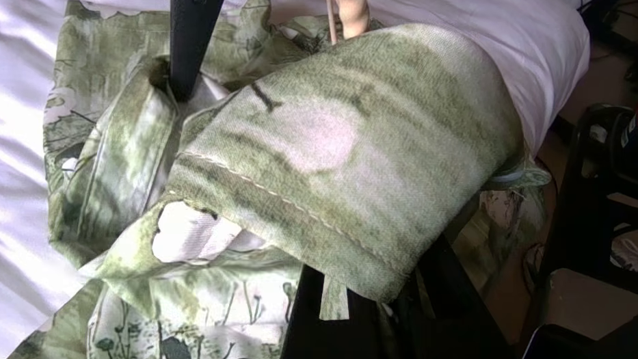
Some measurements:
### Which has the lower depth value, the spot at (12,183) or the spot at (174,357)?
The spot at (174,357)

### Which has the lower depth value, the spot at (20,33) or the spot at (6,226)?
The spot at (6,226)

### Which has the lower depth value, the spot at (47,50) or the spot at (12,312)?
The spot at (12,312)

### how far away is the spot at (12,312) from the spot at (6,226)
56 mm

